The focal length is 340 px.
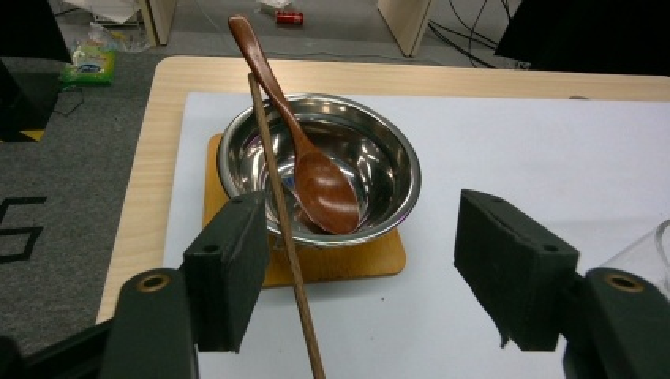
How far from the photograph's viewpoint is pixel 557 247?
7.0cm

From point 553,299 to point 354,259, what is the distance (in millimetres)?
172

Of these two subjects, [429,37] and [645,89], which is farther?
[429,37]

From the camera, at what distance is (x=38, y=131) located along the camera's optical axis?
42.61 inches

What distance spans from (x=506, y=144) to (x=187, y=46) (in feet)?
5.146

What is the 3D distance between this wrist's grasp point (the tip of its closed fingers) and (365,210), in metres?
0.139

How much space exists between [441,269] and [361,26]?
1952 mm

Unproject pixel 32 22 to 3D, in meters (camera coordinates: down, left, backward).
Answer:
(-0.489, 0.881, -0.995)

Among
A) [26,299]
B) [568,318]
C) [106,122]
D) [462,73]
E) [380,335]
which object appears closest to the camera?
[568,318]

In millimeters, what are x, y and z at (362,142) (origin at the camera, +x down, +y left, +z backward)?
(-38, -23, -273)

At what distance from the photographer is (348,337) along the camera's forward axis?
209 mm

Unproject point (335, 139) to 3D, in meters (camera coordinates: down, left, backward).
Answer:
(-0.041, -0.001, -0.278)

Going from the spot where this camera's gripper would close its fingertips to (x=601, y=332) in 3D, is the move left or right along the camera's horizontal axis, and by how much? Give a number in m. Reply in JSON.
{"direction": "right", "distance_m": 0.034}

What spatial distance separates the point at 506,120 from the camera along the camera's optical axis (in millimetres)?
379

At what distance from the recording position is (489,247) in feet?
0.279

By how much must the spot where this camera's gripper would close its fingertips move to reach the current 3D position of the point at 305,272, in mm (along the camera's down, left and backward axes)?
(47, 28, -113)

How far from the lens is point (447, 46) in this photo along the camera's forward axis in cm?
190.9

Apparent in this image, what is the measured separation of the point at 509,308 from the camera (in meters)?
0.077

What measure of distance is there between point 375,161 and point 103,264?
0.881 m

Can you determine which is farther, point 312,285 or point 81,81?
point 81,81

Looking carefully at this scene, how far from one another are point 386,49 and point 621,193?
5.398 ft

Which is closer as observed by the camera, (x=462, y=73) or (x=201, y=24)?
(x=462, y=73)

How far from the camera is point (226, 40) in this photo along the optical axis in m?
1.616

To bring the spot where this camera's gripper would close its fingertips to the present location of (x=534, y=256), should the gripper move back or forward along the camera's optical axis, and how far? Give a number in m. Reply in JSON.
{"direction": "back", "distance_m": 0.045}

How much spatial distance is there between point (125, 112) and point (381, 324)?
51.20 inches

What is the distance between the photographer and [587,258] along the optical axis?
27.6 cm

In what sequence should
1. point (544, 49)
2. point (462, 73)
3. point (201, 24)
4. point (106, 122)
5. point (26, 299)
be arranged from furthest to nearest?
point (201, 24), point (544, 49), point (106, 122), point (26, 299), point (462, 73)
